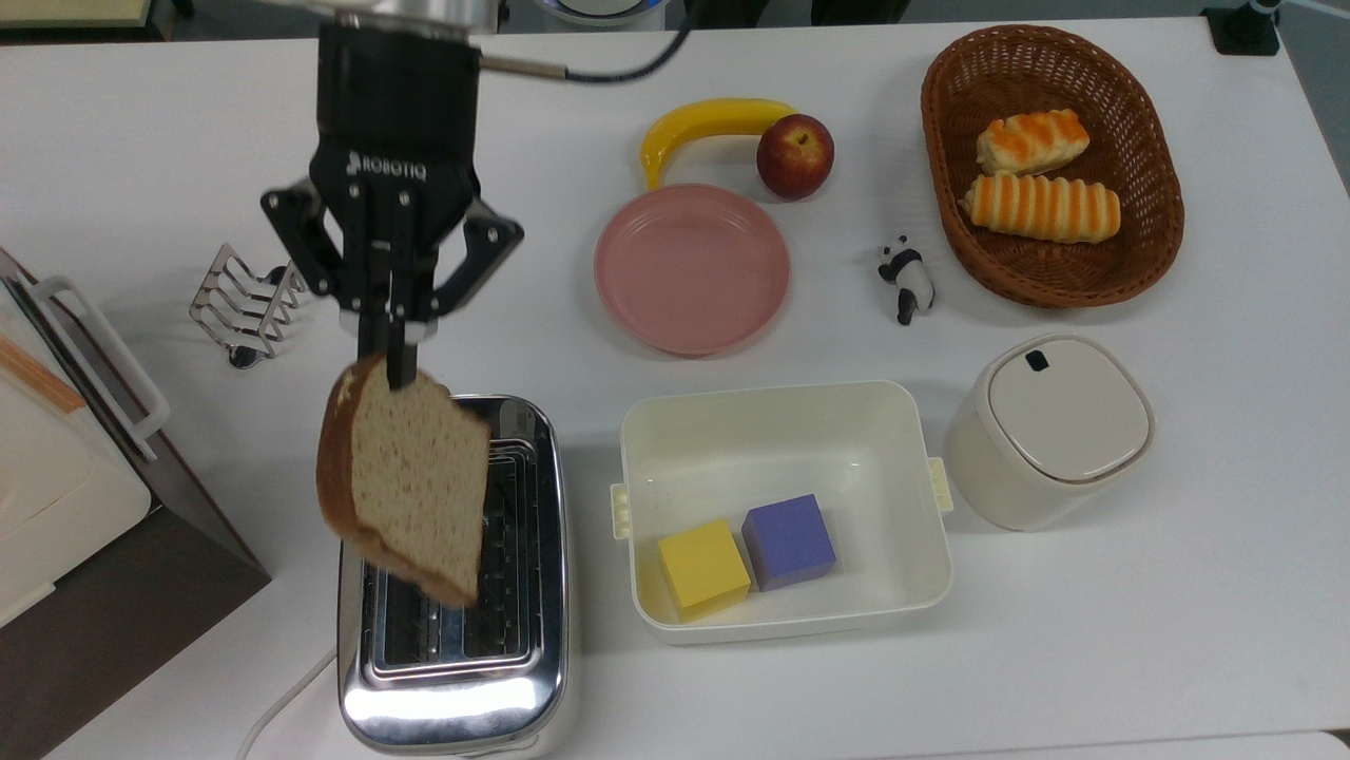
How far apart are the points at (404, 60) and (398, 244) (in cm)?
8.7
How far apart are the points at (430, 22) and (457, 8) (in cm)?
1.6
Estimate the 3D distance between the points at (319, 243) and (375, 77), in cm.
10.0
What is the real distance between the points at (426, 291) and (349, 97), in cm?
10.5
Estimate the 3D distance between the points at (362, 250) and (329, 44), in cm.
9.6
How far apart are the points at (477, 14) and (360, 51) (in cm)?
5.5
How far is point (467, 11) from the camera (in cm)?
42.3
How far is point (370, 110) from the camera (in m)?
0.42
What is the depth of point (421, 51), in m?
0.42
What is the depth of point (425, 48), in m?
0.42
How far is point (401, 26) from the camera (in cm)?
42.1
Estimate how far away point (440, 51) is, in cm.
42.5
